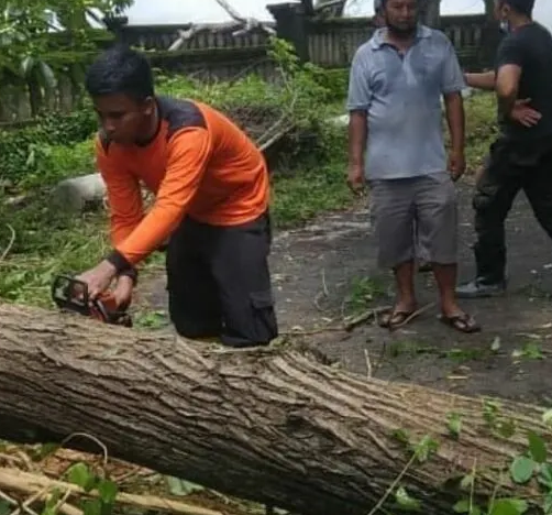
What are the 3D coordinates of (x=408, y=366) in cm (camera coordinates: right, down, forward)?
(64, 53, 563)

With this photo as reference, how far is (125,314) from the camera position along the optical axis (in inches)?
167

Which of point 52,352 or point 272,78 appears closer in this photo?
point 52,352

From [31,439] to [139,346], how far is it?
1.48 ft

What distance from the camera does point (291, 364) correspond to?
3078mm

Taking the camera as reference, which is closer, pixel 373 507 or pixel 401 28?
pixel 373 507

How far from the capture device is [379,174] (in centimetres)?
615

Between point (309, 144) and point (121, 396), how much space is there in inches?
339

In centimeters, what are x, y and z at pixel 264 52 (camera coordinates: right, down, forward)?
(-14, -253, 1459)

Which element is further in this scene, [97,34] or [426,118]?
[97,34]

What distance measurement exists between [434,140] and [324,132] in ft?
18.4

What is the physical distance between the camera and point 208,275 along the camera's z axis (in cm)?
464

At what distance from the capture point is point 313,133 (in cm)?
1160

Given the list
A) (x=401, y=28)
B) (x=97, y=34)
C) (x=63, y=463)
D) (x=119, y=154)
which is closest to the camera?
(x=63, y=463)

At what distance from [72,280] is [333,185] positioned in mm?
7359

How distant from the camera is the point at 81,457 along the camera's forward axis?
3565 millimetres

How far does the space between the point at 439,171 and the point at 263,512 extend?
316cm

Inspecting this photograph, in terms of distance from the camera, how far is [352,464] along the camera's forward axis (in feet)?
9.42

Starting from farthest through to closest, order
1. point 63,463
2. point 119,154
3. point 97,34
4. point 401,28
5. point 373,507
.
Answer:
1. point 97,34
2. point 401,28
3. point 119,154
4. point 63,463
5. point 373,507

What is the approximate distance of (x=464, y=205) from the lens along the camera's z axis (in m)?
10.2

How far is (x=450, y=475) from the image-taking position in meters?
2.79

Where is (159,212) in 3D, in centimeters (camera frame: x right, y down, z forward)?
(-38, -15, 386)

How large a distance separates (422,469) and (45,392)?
1.09m
